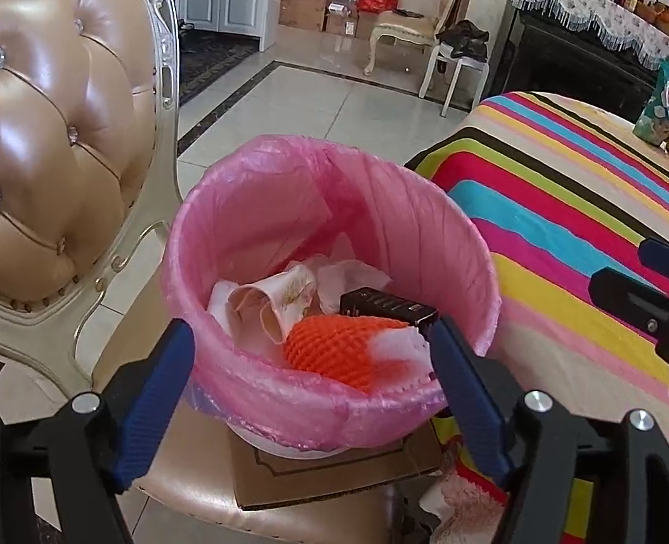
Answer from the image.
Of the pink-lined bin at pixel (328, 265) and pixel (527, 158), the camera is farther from pixel (527, 158).
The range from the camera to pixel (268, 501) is 33.8 cm.
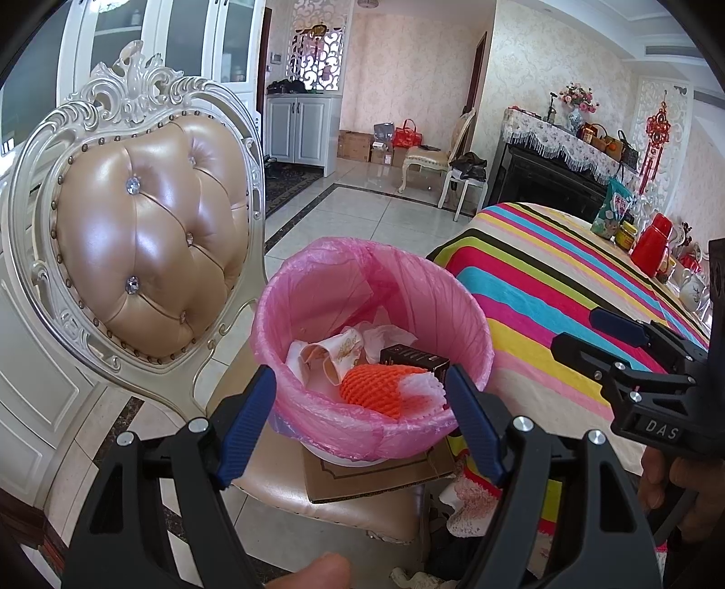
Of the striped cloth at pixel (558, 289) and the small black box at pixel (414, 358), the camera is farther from the striped cloth.
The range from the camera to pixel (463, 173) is 223.4 cm.
